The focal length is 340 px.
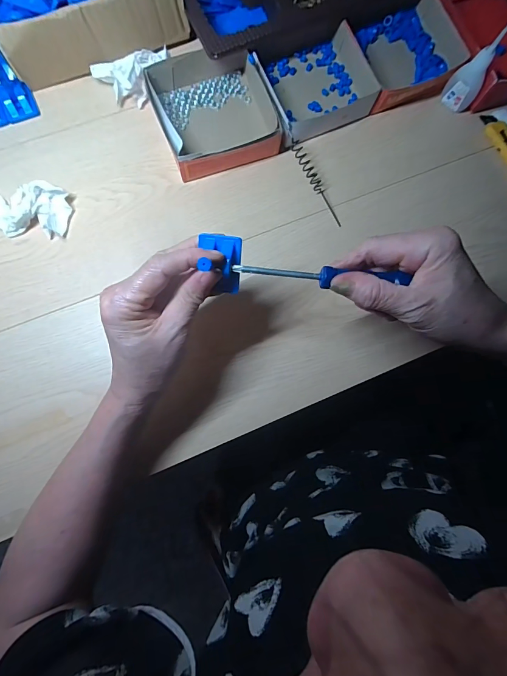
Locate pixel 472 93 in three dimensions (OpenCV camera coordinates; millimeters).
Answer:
(249, -278, 394)

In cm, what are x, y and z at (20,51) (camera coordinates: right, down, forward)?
(-23.5, -28.9, 35.5)

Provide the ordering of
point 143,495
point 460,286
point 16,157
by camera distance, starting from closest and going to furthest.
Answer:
point 460,286, point 16,157, point 143,495

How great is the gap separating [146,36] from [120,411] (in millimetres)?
406

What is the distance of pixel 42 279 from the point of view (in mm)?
370

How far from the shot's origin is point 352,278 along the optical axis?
252 millimetres

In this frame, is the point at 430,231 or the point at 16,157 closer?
the point at 430,231

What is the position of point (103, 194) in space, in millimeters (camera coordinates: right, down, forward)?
(-165, -157, 384)

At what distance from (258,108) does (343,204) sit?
152 millimetres

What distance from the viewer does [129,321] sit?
25.3cm

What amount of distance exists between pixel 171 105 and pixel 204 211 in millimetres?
132

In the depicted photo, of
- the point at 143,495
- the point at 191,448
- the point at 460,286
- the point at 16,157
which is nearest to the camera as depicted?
the point at 460,286

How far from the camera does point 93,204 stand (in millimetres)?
382

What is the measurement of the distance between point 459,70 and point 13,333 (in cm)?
56.5

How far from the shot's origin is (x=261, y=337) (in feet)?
1.22

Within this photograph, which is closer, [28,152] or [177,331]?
[177,331]

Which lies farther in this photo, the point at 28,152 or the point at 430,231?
the point at 28,152

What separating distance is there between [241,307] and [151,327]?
0.420 ft

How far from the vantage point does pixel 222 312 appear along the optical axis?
1.194 ft

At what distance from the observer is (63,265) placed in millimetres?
374

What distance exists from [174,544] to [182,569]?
0.07m

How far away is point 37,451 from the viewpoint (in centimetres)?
34.5

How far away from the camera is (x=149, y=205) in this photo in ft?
1.26
